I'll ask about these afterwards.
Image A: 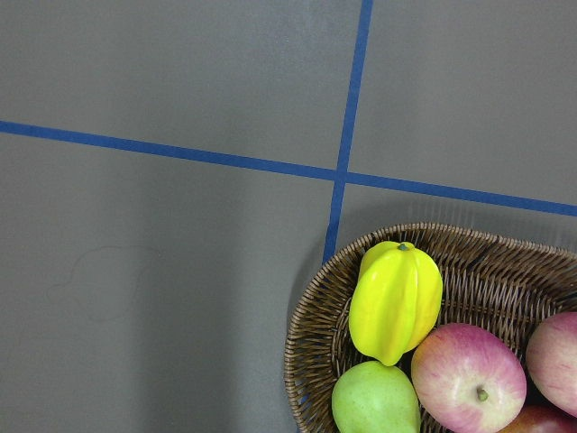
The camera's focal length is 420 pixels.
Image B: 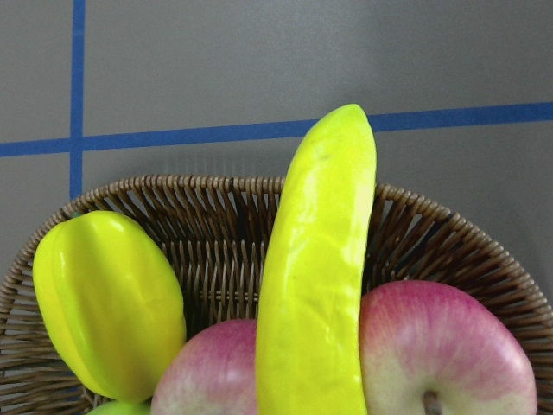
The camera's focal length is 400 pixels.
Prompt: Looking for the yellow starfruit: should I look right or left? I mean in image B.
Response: left

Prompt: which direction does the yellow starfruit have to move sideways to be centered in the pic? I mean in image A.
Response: left

